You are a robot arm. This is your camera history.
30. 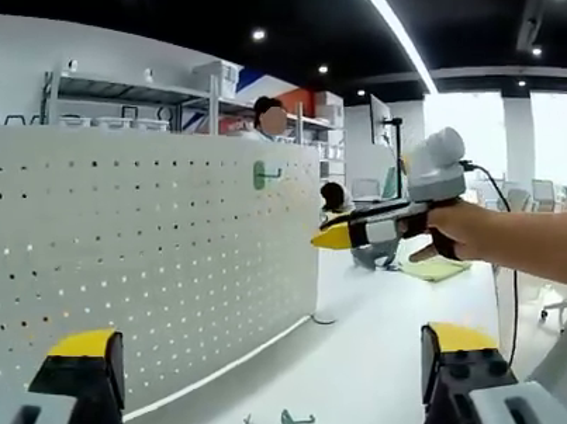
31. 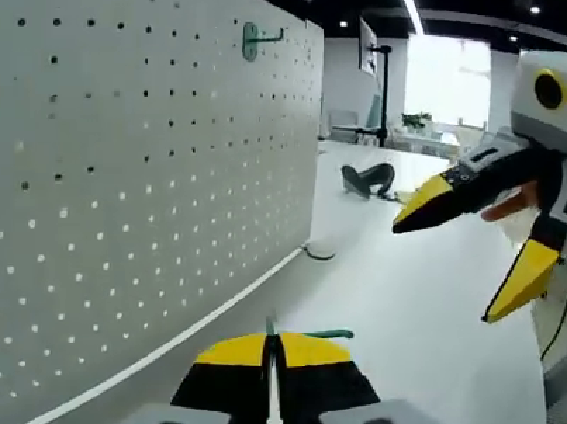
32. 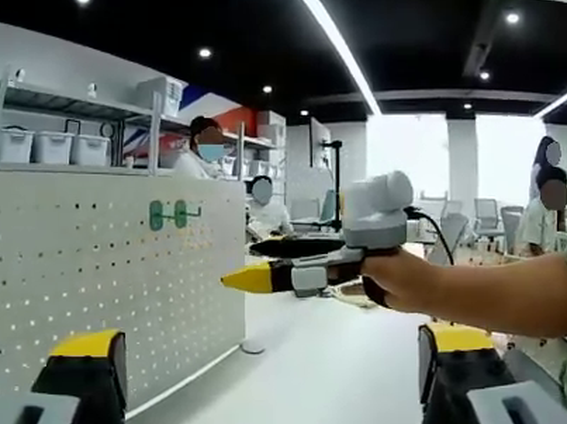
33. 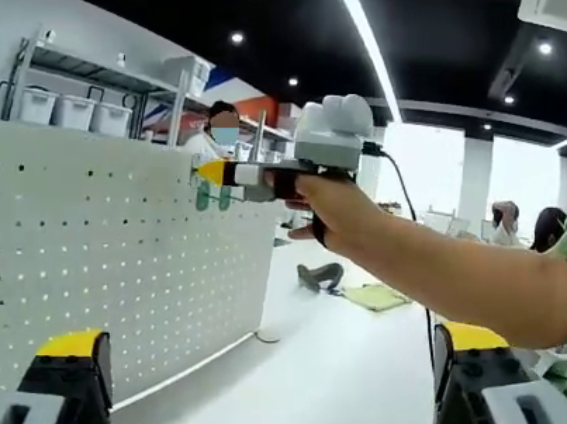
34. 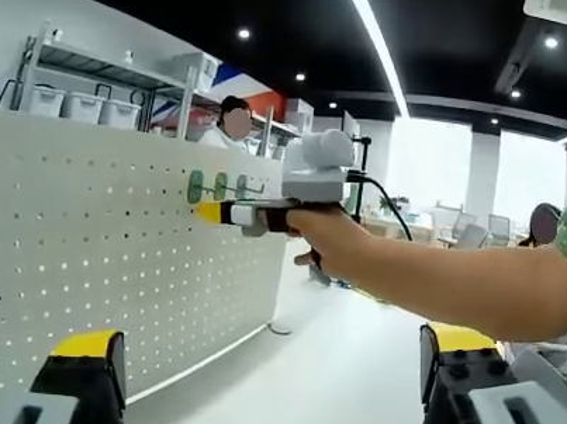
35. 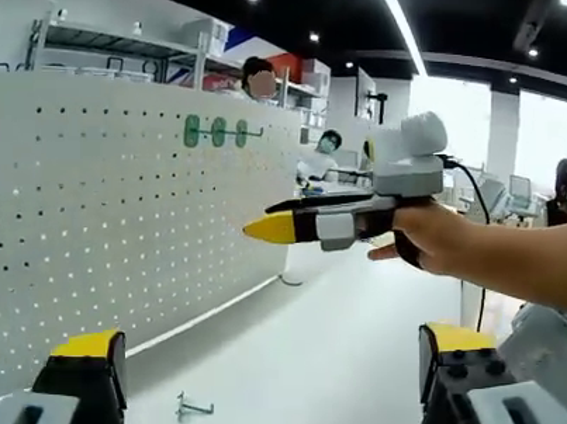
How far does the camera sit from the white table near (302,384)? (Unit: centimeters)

36

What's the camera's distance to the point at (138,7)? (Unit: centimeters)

223

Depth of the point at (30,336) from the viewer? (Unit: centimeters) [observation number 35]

22

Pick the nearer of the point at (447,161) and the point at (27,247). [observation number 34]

point at (27,247)

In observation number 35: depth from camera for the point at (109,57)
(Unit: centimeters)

216

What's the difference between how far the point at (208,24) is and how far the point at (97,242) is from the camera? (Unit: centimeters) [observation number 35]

220

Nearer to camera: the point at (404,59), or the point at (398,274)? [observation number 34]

point at (398,274)

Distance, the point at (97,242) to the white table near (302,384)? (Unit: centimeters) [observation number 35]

32

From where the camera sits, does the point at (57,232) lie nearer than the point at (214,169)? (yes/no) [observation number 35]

yes

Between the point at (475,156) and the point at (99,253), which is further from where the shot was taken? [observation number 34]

point at (475,156)

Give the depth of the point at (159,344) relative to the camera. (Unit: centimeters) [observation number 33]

38

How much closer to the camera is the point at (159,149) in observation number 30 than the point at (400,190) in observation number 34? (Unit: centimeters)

518

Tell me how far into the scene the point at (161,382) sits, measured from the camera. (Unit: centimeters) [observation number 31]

24

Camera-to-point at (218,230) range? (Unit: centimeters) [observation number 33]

46

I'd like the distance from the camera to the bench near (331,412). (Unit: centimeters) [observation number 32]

40

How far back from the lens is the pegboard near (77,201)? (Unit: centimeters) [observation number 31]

17

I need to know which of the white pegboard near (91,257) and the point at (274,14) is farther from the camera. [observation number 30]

point at (274,14)

